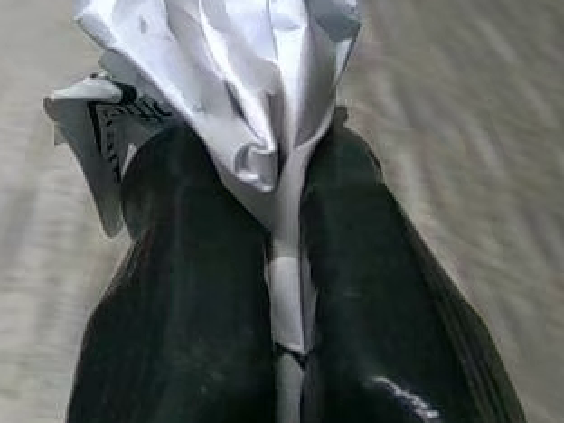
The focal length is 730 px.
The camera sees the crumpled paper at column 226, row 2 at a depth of 3.5 inches.
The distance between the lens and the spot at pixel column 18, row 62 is 28.8 inches.
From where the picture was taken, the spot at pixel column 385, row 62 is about 30.9 inches away.
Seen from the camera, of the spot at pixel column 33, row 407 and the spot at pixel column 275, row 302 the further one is the spot at pixel column 33, row 407.
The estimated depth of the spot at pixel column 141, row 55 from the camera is 3.3 inches.
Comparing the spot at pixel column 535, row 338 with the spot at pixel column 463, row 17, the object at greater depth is the spot at pixel column 463, row 17.
